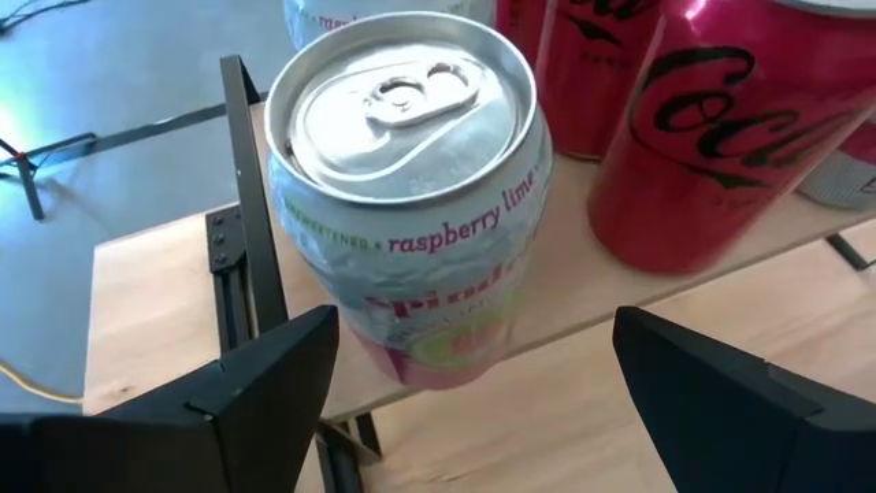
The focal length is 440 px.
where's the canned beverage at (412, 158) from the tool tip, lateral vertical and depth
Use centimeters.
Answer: Approximately 1.6 cm to the left, 4.3 cm up and 0.8 cm back.
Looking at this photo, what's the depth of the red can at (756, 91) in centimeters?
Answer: Roughly 10.9 cm.
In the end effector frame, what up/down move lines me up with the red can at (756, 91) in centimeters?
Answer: I'd say 5.5 cm up.
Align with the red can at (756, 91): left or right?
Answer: I'm going with right.
